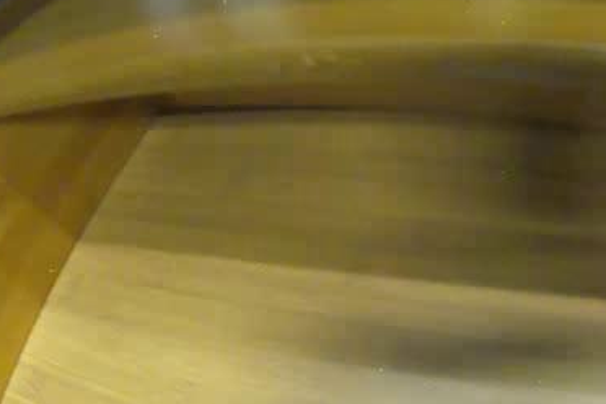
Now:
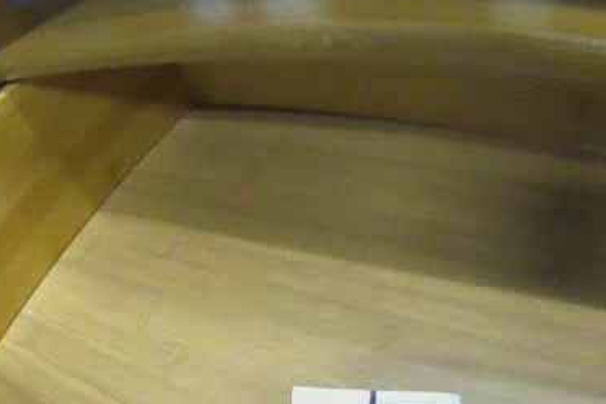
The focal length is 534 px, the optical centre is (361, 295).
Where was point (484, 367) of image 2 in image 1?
[507, 375]
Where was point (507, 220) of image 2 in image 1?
[508, 212]
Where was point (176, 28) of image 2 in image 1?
[134, 56]
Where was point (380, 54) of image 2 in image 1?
[364, 69]
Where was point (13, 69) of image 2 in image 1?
out of view
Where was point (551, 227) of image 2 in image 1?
[555, 215]
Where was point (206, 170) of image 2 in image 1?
[183, 184]
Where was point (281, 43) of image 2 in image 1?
[248, 63]
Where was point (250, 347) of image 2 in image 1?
[263, 377]
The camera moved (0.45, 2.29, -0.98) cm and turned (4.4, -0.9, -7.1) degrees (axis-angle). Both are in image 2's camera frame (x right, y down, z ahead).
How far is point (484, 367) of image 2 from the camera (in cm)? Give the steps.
Same point in image 1: (507, 375)
Lens distortion: too large to triangulate
Estimated depth ≈ 18.7 cm
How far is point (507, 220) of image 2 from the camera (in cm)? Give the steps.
Same point in image 1: (508, 212)
Lens distortion: too large to triangulate
Estimated depth ≈ 23.0 cm
